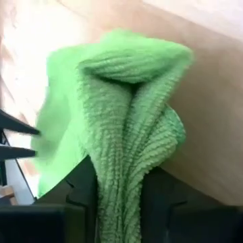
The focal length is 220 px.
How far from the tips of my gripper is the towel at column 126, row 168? 25 millimeters
